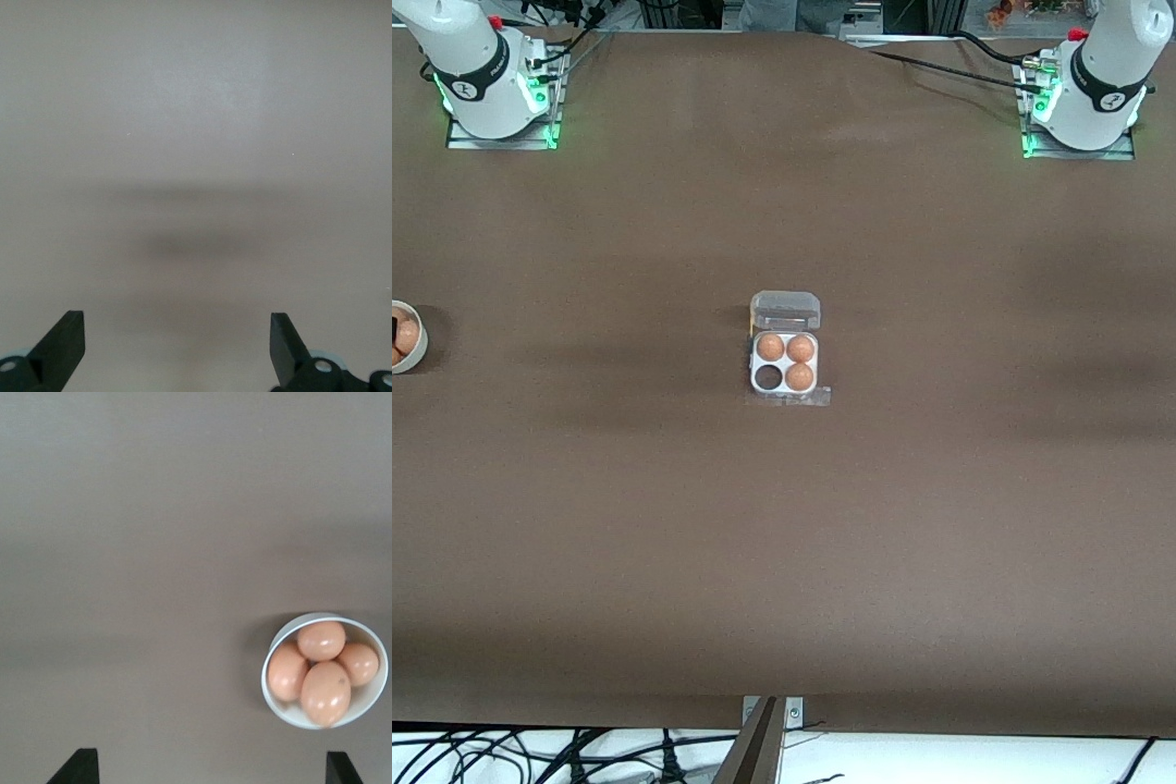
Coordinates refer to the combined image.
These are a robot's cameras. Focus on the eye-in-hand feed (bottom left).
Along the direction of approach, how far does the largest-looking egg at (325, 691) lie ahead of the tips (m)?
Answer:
0.167 metres.
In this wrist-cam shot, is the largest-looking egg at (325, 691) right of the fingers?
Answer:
Yes.
